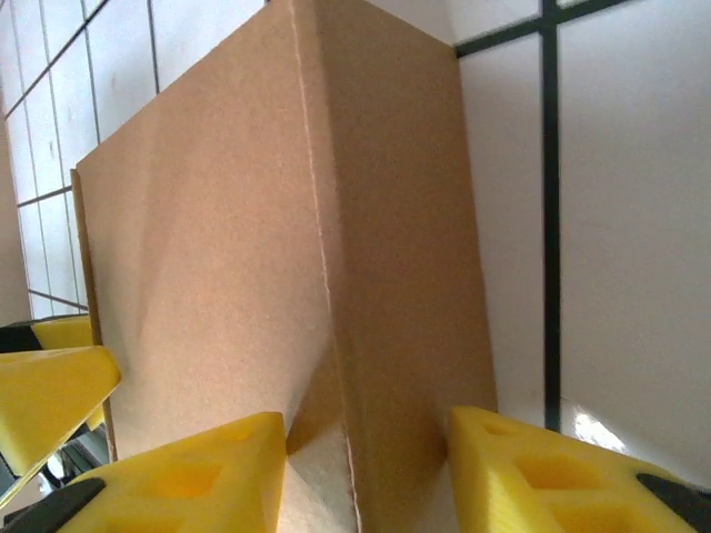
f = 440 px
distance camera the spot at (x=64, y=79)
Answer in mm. 334
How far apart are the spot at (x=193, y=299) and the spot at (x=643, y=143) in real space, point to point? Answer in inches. 4.5
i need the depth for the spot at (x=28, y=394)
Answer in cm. 13.6
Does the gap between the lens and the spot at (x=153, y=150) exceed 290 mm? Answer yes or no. No.
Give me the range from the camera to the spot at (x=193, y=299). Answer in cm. 12.4
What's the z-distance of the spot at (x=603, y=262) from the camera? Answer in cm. 9.2
